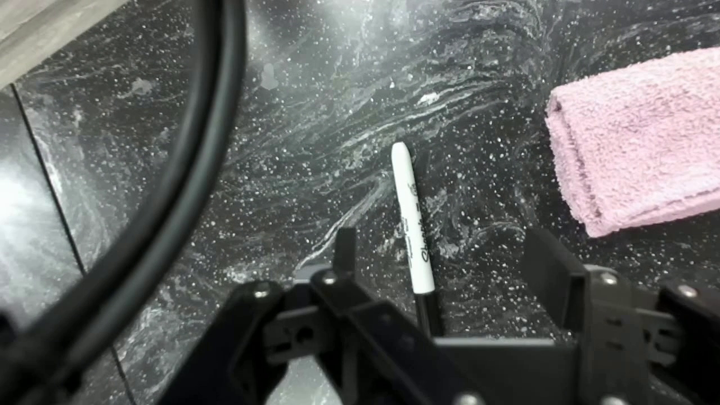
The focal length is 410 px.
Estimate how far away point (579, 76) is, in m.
0.22
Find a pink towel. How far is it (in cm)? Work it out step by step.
Pixel: (633, 120)
Edges: (628, 67), (662, 221)
Apparent size = √((662 − 628)² + (221 − 67)²) = 158 px
Physical size ≈ 7.7 cm
Distance from the camera = focal length × physical size ÷ apparent size = 410 × 7.7 ÷ 158 = 20.0 cm
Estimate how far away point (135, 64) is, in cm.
28.5
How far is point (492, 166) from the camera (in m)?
0.23
